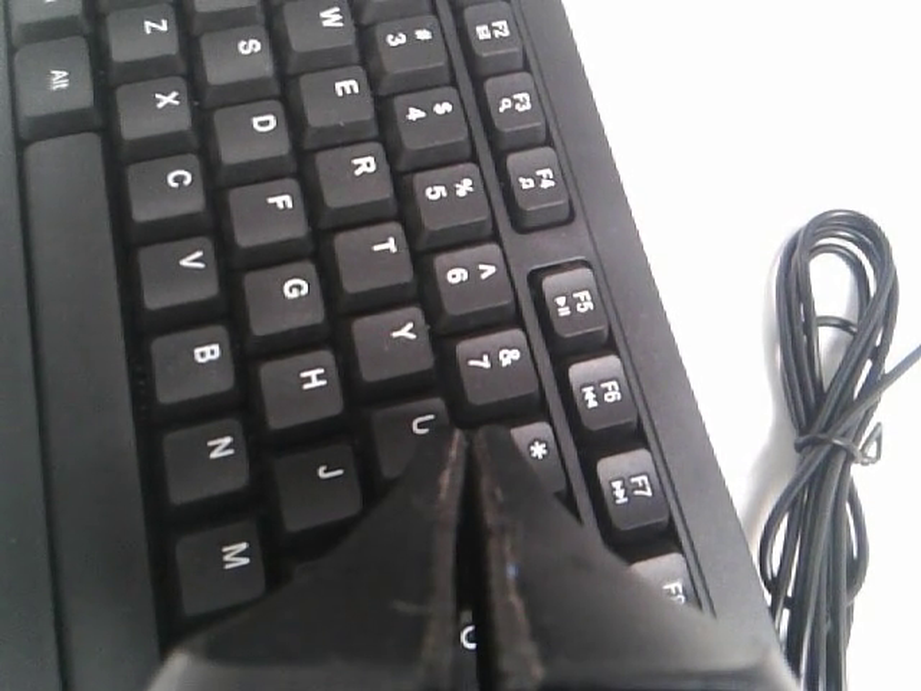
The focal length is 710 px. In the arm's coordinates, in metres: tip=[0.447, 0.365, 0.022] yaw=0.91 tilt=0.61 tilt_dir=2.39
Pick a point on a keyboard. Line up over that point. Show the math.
Keyboard: pixel (314, 236)
Going straight down, the gripper lands at: (461, 514)
Gap right in the image ≈ -0.032 m
Gap up in the image ≈ 0.055 m
Image right, in the arm's axes = (cos(yaw), sin(yaw)) = (cos(0.91), sin(0.91)) = (0.614, 0.790)
Image up, in the arm's axes = (-sin(yaw), cos(yaw)) = (-0.790, 0.614)
Move = gap right · image right + gap up · image up = -0.032 · (0.614, 0.790) + 0.055 · (-0.790, 0.614) = (-0.063, 0.008) m
New position = tip + move = (0.447, 0.365) + (-0.063, 0.008) = (0.384, 0.373) m
Distance to move = √((-0.063)² + 0.008²) = 0.064 m
Already lined up (within 0.02 m)? 0.064 ≥ 0.02, so no
